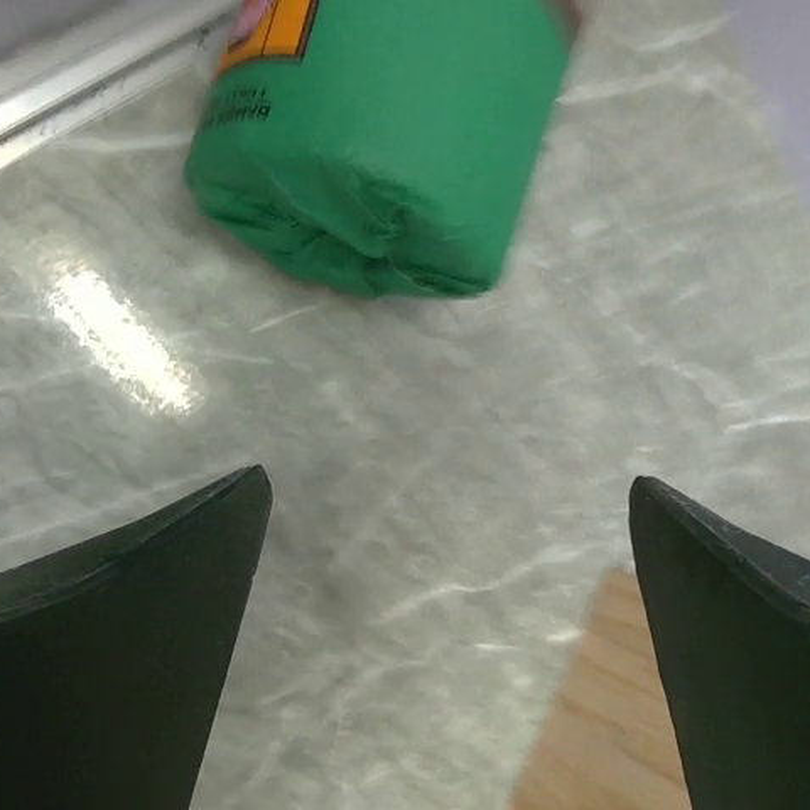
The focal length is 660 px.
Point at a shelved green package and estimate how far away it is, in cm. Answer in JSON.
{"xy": [367, 144], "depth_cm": 18.3}
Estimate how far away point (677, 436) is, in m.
0.396
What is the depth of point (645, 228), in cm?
37.9
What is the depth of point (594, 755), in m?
0.313
